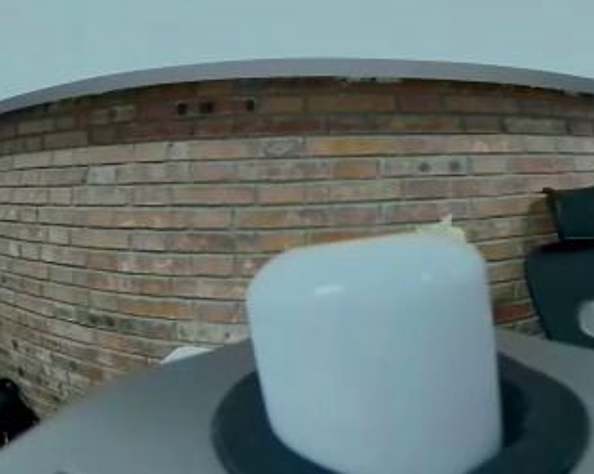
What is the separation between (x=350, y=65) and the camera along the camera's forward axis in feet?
1.89

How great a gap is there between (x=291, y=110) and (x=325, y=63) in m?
0.17

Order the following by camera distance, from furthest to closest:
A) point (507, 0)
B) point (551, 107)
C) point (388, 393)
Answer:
point (551, 107) > point (507, 0) > point (388, 393)

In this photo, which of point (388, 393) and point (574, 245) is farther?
point (574, 245)

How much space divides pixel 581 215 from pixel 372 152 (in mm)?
564

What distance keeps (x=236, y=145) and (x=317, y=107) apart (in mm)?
234

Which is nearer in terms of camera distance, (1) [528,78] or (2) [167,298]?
(1) [528,78]

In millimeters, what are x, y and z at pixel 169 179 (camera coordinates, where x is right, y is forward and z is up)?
(-348, 785, 144)

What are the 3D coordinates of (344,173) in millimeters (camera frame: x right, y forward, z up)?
(114, 700, 157)

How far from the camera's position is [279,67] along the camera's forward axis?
610mm

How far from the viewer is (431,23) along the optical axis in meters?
0.49

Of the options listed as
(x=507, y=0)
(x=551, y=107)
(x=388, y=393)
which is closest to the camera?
(x=388, y=393)

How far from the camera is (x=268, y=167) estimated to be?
28.84 inches

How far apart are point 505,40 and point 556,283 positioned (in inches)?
24.49

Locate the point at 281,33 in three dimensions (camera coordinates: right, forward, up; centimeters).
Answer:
(-6.0, 55.6, 44.7)

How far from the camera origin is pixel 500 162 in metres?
0.62

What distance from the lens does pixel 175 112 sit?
0.77 meters

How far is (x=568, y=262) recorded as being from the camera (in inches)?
19.58

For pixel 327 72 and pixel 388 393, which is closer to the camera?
pixel 388 393

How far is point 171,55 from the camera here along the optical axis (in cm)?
60.7

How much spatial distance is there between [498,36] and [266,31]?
22.34 inches

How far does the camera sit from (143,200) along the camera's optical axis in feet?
2.64

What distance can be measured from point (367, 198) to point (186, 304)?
21.73 inches
